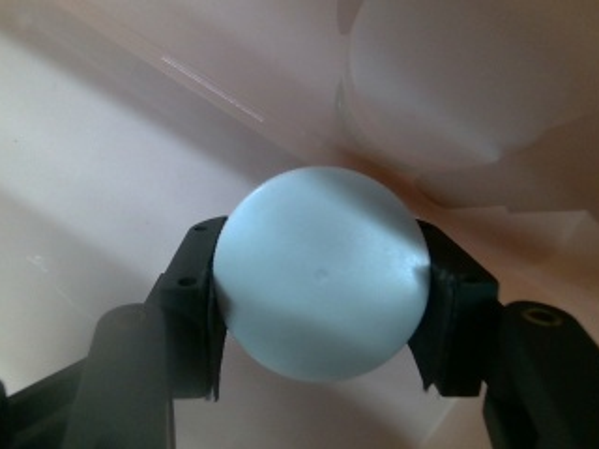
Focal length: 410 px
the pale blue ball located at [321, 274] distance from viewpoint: 8.1 cm.
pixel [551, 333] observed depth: 6.7 cm.
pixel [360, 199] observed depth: 8.2 cm.
